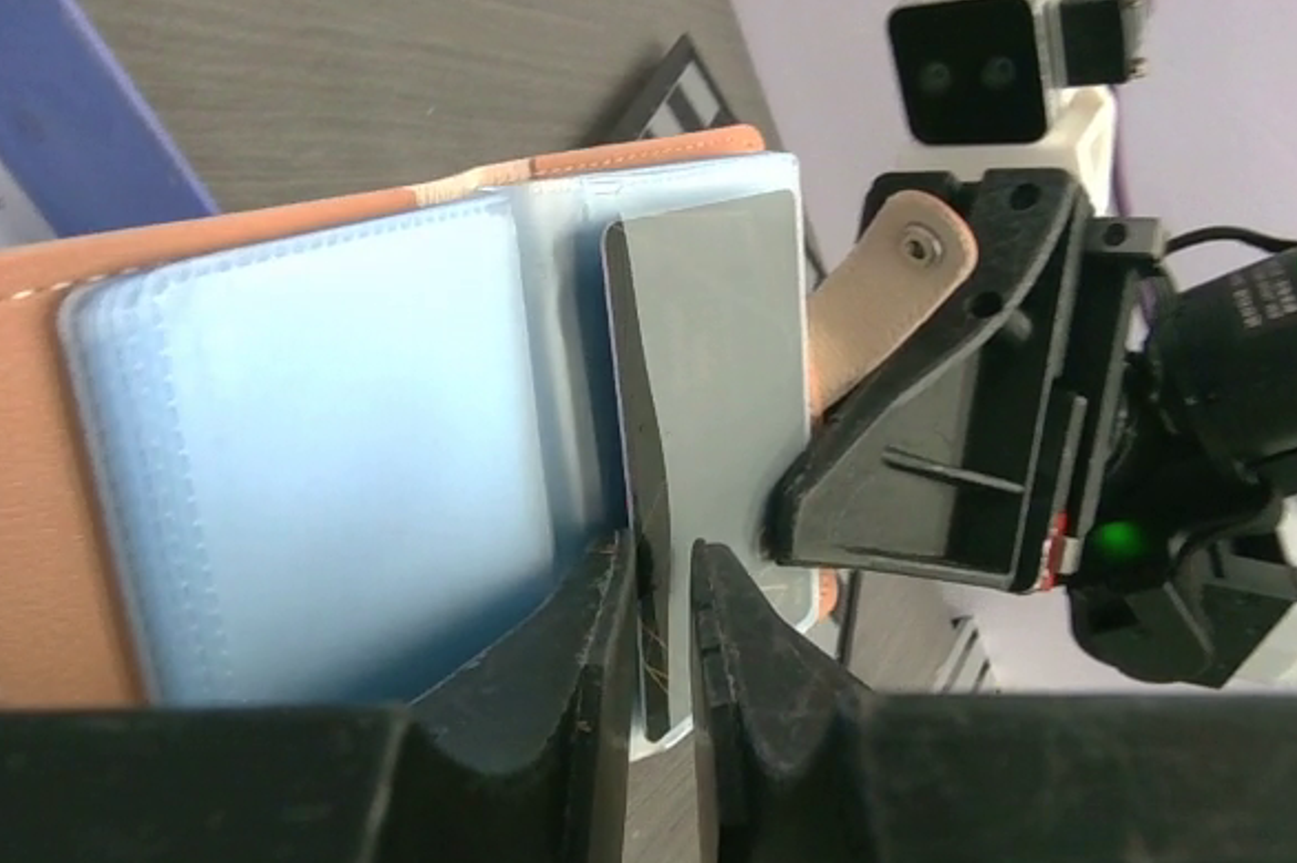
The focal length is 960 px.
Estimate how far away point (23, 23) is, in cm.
22.4
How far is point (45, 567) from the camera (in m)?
0.093
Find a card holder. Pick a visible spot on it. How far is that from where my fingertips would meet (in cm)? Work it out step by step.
Where the fingertips would meet: at (655, 554), depth ≈ 14.9 cm
Card holder: at (302, 379), depth ≈ 10.6 cm
Forward = object depth - fingertip depth = 10.6 - 14.9 = -4.3 cm
Right of the fingertips ≈ -3.8 cm
Down from the fingertips ≈ -2.5 cm
Distance = √(forward² + right² + down²) = √((-4.3)² + (-3.8)² + (-2.5)²) = 6.3 cm
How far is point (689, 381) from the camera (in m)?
0.155
